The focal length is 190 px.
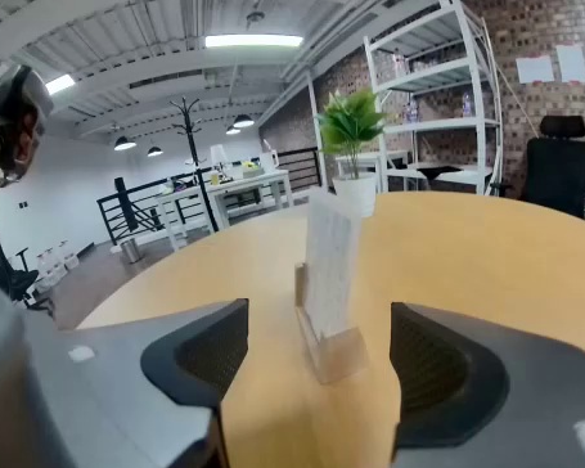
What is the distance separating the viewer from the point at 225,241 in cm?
49.9

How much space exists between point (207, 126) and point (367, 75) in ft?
15.794

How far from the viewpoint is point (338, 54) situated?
91.57 inches

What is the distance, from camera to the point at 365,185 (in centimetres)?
39.5

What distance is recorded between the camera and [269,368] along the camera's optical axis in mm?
168

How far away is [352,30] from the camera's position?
181.6 centimetres

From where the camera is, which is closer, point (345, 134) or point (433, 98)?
point (345, 134)

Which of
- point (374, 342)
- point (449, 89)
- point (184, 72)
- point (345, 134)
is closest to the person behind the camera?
point (374, 342)

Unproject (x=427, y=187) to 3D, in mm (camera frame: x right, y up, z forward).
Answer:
(1597, 531, 1911)

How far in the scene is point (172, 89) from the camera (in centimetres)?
288.2

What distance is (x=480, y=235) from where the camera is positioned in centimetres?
24.9

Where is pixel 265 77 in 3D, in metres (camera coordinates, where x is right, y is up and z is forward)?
(-0.685, 3.334, 3.406)

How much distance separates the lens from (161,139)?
193.35 inches

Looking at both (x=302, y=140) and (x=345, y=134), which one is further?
(x=302, y=140)

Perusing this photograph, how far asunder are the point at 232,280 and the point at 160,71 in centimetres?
389.7

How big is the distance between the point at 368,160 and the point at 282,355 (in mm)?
2259

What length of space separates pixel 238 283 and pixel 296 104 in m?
4.936
